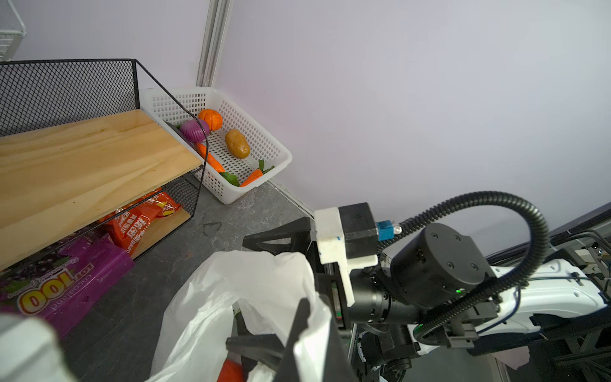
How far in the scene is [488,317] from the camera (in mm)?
238

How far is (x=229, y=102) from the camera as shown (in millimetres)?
689

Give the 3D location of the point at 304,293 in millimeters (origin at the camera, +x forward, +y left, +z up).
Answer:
(111, 3, -51)

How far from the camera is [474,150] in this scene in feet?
1.742

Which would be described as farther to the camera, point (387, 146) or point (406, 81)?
point (387, 146)

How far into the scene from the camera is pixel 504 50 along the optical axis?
0.433 metres

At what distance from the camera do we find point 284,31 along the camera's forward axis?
1.827 ft

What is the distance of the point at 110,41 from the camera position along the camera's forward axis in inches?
16.61

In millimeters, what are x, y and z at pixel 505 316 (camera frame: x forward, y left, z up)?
(289, -265, -162)

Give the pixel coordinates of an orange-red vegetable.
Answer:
(231, 371)

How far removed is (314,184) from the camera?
73.0 cm

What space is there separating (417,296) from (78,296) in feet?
1.356

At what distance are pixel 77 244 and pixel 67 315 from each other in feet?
0.300

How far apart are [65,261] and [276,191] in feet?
1.515

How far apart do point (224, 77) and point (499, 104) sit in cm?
73.0

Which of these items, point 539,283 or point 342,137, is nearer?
point 539,283

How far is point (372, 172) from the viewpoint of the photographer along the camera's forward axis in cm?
64.3

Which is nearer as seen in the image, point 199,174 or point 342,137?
point 199,174
